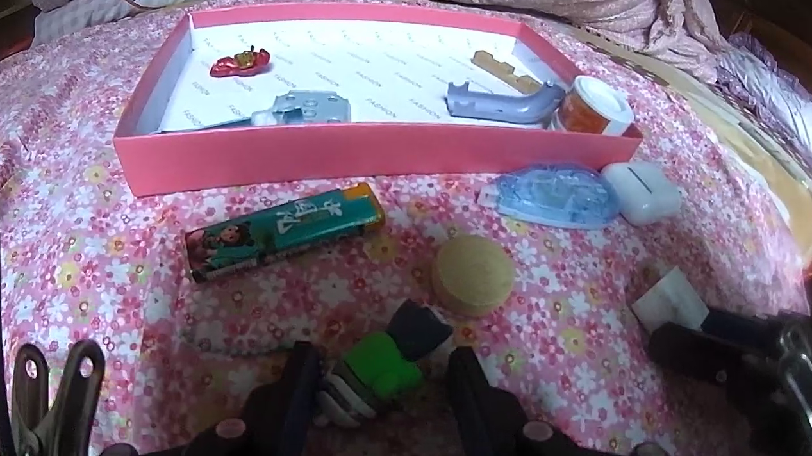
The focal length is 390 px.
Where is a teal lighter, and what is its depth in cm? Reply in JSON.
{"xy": [285, 230], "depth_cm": 14.2}
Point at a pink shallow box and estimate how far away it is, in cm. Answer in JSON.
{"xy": [377, 149], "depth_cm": 16.3}
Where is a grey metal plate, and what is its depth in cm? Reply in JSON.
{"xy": [309, 108], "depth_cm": 19.3}
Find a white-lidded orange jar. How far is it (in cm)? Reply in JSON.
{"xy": [592, 108], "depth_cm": 17.6}
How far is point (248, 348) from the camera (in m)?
0.122
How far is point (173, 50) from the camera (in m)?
0.204
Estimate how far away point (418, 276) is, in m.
0.148
